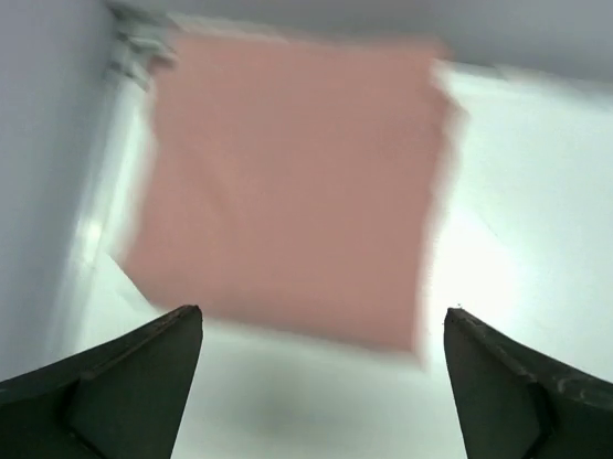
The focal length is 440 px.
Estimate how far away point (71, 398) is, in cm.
7.8
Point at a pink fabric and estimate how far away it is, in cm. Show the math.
Location: (284, 214)
Edge pixels: (266, 326), (306, 42)
Span in the image = √((306 − 266)² + (326 − 42)²) = 287 px
Physical span ≈ 24.5 cm
Depth = focal length × physical span ÷ span in the image = 440 × 24.5 ÷ 287 = 37.6 cm
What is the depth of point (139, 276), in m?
0.354
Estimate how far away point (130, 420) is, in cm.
10.1
